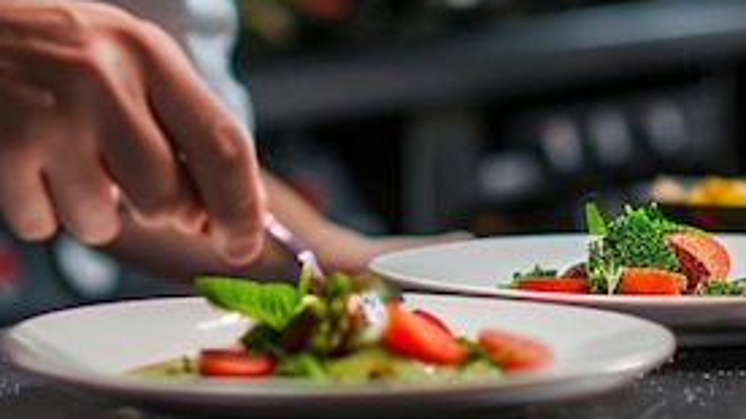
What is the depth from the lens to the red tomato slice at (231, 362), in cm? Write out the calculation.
Edges: (196, 362), (275, 362)
Actual span across the line of sight ≈ 4.1 cm
Apparent span = 275 - 196 = 79 px
Focal length ≈ 2550 px
Depth = focal length * actual span / apparent span = 2550 * 4.1 / 79 = 132.3 cm
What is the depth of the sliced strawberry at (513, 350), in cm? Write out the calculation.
Edges: (475, 340), (550, 360)
Actual span across the line of sight ≈ 4.1 cm
Apparent span = sqrt((550 - 475)^2 + (360 - 340)^2) = 78 px
Depth = focal length * actual span / apparent span = 2550 * 4.1 / 78 = 134.0 cm
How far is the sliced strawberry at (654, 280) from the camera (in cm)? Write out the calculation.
Edges: (616, 280), (687, 283)
Actual span across the line of sight ≈ 4.4 cm
Apparent span = sqrt((687 - 616)^2 + (283 - 280)^2) = 71 px
Depth = focal length * actual span / apparent span = 2550 * 4.4 / 71 = 158.0 cm
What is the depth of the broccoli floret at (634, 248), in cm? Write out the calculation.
Edges: (584, 273), (682, 273)
Actual span across the line of sight ≈ 6.3 cm
Apparent span = 682 - 584 = 98 px
Depth = focal length * actual span / apparent span = 2550 * 6.3 / 98 = 163.9 cm
